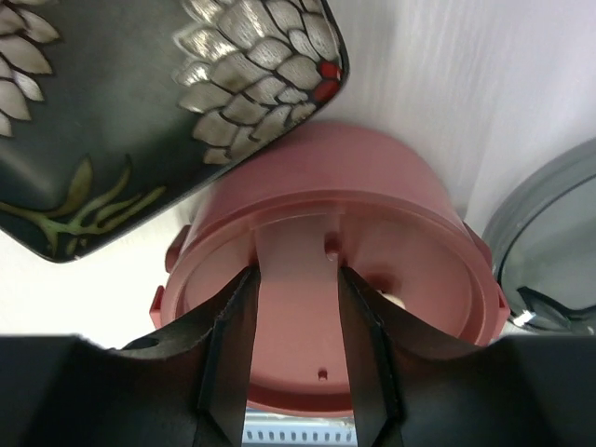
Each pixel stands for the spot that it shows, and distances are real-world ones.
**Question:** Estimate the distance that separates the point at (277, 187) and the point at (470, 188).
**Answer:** From the point at (277, 187) to the point at (470, 188) it is 11.9cm.

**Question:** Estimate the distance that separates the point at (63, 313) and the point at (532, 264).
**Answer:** From the point at (63, 313) to the point at (532, 264) it is 31.4cm.

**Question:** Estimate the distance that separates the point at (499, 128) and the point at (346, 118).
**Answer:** From the point at (499, 128) to the point at (346, 118) it is 7.4cm.

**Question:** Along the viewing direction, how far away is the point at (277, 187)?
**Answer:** The estimated depth of the point at (277, 187) from the camera is 12.9cm.

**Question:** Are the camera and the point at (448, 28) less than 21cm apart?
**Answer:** Yep

